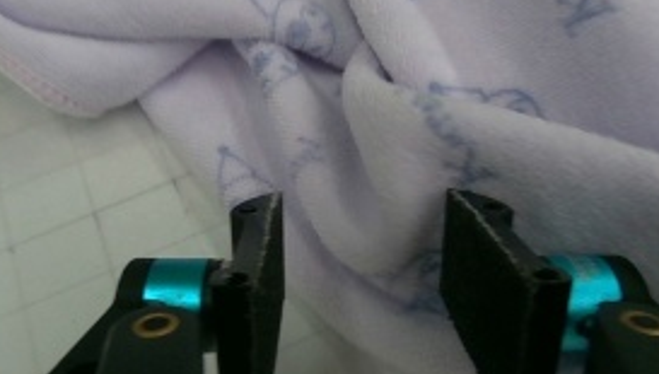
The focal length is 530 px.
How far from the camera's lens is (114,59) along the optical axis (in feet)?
0.50

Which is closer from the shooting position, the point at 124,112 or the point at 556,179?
the point at 556,179

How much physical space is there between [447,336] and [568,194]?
0.150 ft

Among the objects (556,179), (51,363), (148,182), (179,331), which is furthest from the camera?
(148,182)

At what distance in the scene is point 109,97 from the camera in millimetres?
157

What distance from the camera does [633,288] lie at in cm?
8.1

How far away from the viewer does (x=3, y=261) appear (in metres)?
0.14

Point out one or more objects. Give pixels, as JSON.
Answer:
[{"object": "cloth", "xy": [546, 73]}]

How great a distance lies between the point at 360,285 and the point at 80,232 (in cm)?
8.0

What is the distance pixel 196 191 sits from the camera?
0.15m

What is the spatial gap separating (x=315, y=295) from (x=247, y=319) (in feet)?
0.19

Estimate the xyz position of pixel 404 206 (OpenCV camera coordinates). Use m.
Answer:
(0.016, 0.004, 0.112)

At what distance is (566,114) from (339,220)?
6.2 centimetres

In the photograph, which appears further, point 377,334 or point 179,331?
point 377,334

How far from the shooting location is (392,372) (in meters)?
0.12

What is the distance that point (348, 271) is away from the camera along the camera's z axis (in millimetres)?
125

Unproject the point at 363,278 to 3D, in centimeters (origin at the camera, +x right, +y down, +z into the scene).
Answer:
(0.8, 2.2, 12.2)

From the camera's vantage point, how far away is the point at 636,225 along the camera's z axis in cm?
8.7
